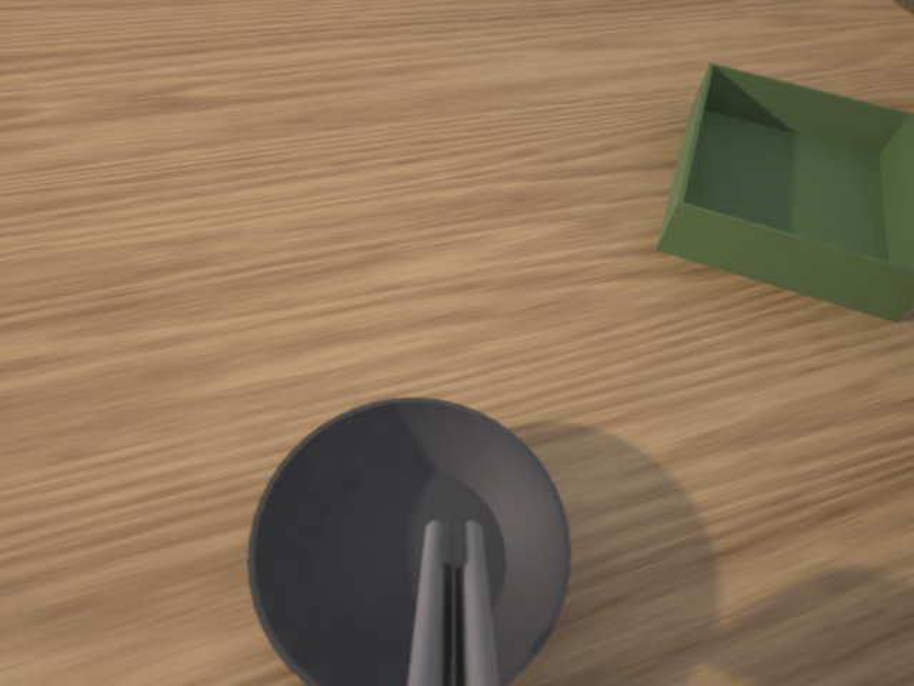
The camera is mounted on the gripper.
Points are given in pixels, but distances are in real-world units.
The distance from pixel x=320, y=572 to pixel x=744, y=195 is 7.9 inches.
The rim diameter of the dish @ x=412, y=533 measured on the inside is 2.6 inches.
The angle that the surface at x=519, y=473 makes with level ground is 56 deg.
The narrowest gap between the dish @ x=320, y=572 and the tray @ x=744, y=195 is 4.0 inches.
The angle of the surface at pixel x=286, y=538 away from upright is 40 deg.
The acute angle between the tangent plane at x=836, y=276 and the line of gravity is 0 deg.
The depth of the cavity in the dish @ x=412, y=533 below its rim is 0.6 inches.
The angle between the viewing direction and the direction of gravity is 37 deg.
